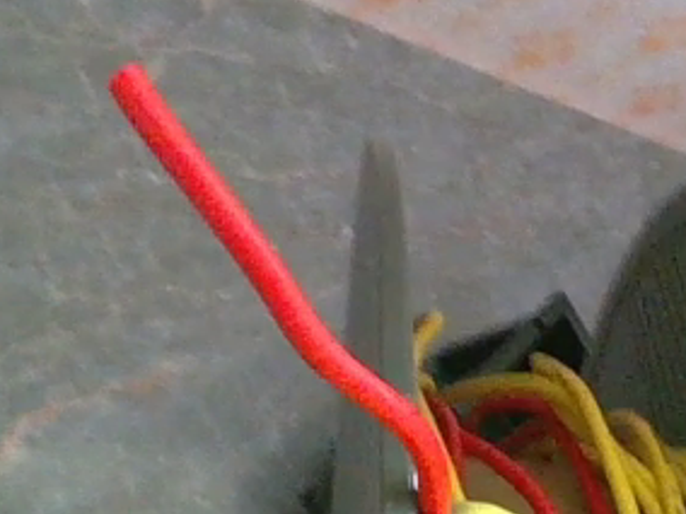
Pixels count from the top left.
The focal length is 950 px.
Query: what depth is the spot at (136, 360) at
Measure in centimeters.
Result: Its depth is about 43.7 centimeters.
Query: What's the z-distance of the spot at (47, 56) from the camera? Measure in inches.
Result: I'd estimate 18.1 inches.
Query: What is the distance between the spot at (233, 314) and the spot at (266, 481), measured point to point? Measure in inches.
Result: Close to 3.2 inches.
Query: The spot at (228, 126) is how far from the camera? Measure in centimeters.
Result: Somewhere near 51.5 centimeters.
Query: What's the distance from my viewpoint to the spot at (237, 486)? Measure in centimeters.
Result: 44.9 centimeters, roughly.
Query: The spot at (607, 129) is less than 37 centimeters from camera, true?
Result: No.
